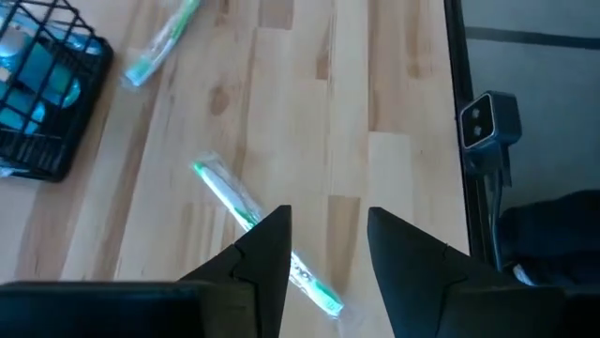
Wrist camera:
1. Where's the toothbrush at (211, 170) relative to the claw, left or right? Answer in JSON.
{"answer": "left"}
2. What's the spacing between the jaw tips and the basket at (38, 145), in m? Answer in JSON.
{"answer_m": 0.306}
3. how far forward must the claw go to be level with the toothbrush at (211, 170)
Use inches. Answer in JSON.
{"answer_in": 6.8}
